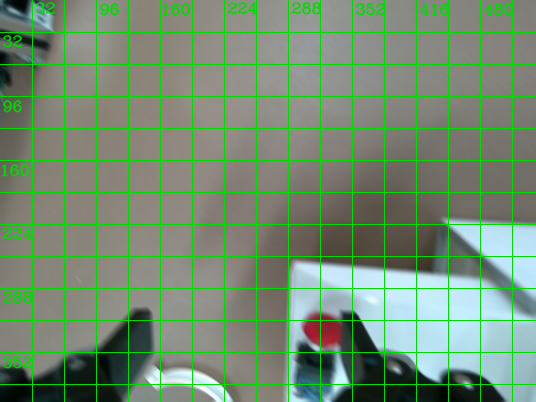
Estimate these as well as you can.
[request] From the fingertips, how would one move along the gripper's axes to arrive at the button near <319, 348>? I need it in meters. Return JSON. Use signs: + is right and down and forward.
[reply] {"right_m": 0.057, "down_m": 0.087, "forward_m": 0.118}
